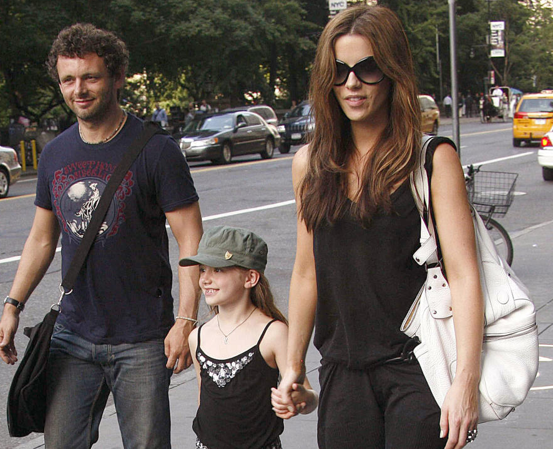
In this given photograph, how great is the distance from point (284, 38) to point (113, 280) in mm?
43152

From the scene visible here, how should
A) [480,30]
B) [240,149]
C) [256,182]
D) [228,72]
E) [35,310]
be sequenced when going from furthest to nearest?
[480,30], [228,72], [240,149], [256,182], [35,310]

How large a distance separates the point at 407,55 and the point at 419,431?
3.25 ft

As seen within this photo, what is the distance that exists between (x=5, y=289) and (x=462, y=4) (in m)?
71.2

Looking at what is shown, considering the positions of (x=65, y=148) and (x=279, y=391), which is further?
(x=65, y=148)

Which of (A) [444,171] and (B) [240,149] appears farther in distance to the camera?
(B) [240,149]

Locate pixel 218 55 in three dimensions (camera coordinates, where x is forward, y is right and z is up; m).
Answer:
(39.21, -2.51, 7.27)

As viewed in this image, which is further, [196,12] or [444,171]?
[196,12]

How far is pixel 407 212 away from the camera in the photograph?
233cm

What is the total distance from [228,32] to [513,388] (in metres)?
36.3

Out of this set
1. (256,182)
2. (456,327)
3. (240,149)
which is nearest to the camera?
(456,327)

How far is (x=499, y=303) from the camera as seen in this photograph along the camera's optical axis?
228 cm

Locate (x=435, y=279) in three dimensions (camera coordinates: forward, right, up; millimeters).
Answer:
(2338, 409, -140)

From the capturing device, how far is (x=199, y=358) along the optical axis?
3.02 m

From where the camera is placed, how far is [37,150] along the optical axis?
99.4 ft

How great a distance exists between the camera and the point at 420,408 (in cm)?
231

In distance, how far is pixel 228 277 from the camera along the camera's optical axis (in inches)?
119

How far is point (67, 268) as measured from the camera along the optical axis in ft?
10.2

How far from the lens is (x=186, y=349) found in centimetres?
305

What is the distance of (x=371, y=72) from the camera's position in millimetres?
2427

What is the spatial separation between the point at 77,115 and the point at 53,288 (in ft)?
19.6

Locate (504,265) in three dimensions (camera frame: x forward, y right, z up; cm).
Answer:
(238, 60, -11)

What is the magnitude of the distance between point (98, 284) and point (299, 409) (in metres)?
0.88
